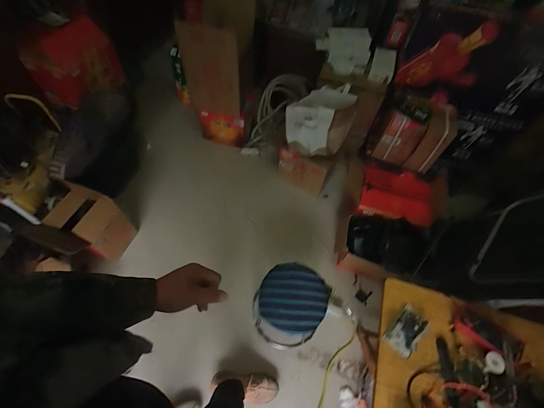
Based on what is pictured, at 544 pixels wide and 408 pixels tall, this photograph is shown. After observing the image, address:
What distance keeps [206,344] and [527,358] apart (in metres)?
1.25

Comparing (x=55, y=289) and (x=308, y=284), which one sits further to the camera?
(x=308, y=284)

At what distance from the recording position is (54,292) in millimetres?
358

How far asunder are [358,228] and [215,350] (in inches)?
37.41

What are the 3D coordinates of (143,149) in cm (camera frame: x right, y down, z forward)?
(-83.7, -35.8, 177.2)

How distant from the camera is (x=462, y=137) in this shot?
144.1cm

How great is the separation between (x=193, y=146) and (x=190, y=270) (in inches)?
61.93

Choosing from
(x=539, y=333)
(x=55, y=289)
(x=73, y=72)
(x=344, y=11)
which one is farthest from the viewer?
(x=344, y=11)

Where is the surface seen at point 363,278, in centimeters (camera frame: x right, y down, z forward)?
(49.4, 40.3, 147.4)

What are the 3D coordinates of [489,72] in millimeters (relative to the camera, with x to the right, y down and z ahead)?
(959, -581, 1198)

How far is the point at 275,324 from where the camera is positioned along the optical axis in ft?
3.52

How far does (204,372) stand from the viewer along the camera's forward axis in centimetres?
127.5

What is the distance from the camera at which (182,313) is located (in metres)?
1.40

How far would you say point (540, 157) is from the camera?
1.37 metres

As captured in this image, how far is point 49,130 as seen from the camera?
4.669 ft

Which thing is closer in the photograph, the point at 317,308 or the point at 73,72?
the point at 317,308

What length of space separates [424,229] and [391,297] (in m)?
0.59

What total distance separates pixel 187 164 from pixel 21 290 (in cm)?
159.1

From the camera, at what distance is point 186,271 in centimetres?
46.0

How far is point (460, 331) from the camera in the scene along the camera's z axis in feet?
2.79

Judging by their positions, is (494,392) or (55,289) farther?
(494,392)

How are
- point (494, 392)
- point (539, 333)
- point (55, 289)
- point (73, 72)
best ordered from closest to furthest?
1. point (55, 289)
2. point (494, 392)
3. point (539, 333)
4. point (73, 72)

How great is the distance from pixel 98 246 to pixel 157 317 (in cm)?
45.1
